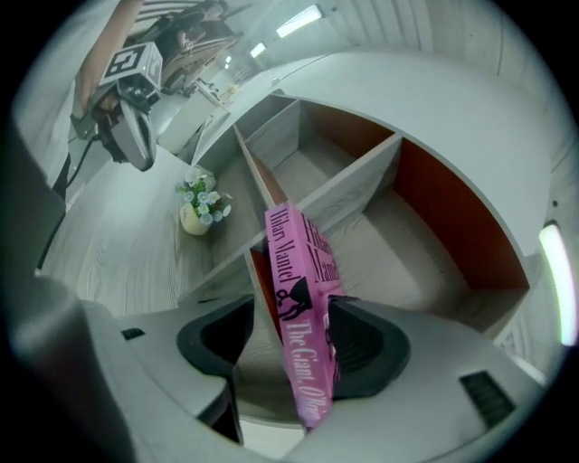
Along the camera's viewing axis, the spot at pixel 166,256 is 30 cm out.
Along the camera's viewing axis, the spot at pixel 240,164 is 58 cm out.
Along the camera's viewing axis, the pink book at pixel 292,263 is 11 cm out.
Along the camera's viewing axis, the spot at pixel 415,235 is 19 cm out.
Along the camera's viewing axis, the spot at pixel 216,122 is 155 cm out.
